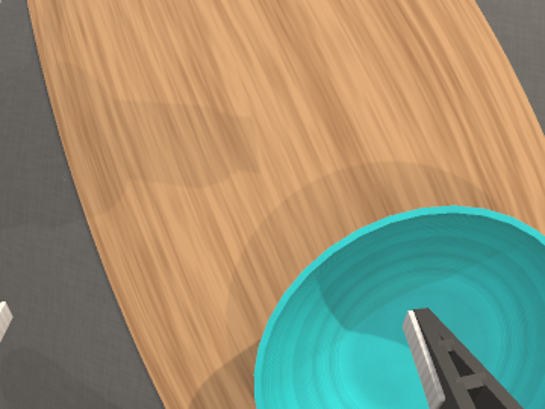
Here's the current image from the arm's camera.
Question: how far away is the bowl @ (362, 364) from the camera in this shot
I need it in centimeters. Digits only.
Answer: 21.2

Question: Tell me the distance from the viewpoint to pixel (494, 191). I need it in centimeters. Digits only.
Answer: 19.9

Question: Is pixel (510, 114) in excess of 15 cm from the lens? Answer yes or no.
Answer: yes

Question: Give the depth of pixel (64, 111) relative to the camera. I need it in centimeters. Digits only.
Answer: 24.2

